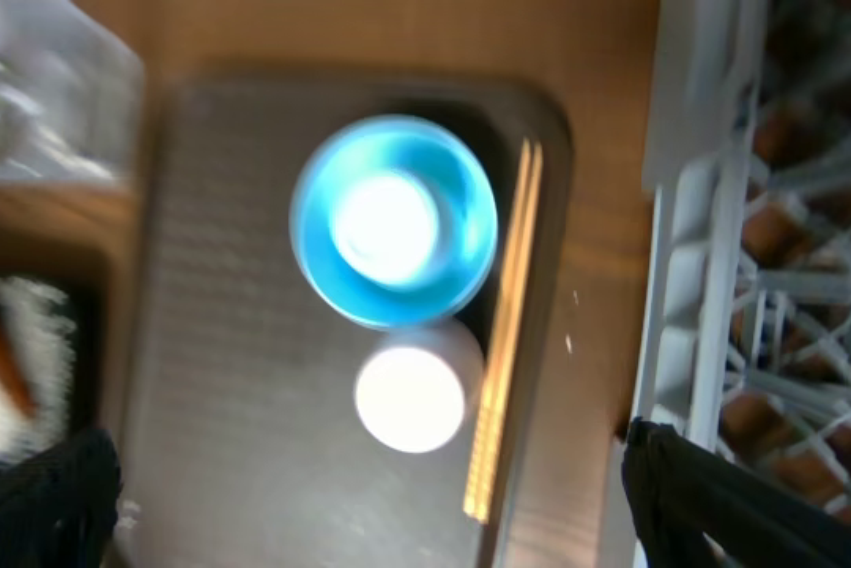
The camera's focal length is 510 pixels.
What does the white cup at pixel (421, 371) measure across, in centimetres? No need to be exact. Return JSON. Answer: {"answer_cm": 5}
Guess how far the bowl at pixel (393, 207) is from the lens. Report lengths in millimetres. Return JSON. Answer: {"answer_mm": 255}
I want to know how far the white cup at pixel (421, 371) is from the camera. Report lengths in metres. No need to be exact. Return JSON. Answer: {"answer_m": 0.26}
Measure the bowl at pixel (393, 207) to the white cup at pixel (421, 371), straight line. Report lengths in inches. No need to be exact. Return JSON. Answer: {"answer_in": 3}
